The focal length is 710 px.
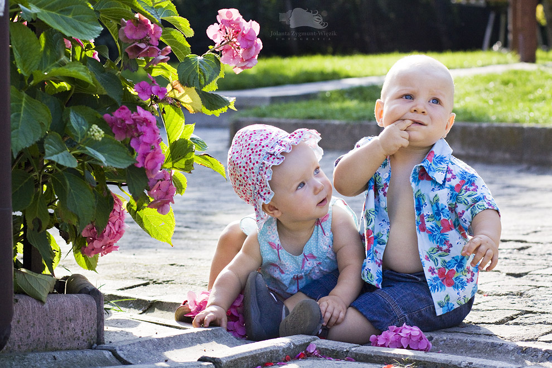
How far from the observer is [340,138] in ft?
23.2

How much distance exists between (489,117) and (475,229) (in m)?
4.66

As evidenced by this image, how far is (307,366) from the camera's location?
1.85 meters

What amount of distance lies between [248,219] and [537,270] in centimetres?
127

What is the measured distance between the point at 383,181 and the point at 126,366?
1103 millimetres

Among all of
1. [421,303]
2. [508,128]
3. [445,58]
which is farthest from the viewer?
[445,58]

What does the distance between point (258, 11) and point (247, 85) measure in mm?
7557

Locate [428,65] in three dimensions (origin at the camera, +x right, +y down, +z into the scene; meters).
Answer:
(0.50, -0.39, 2.34)

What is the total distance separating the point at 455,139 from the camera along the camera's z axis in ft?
21.3

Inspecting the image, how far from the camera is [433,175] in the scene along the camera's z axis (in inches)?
90.7

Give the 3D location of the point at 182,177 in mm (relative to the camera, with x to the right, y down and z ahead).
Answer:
(-280, -21, 2127)

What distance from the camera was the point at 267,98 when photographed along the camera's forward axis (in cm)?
1008

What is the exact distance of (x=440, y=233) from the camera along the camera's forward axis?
2.29m

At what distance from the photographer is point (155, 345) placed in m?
1.97

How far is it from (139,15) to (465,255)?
3.72 feet

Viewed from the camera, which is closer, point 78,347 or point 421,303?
point 78,347

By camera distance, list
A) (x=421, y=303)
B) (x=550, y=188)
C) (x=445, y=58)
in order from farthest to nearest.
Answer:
1. (x=445, y=58)
2. (x=550, y=188)
3. (x=421, y=303)

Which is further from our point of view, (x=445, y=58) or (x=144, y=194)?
(x=445, y=58)

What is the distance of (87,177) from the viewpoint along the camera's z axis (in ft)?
5.91

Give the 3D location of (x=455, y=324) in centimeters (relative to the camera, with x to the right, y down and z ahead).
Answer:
(59, 46, 235)

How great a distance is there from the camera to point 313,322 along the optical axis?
6.99 ft

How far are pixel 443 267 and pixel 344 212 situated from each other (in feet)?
1.35

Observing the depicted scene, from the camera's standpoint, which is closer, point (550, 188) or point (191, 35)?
point (191, 35)
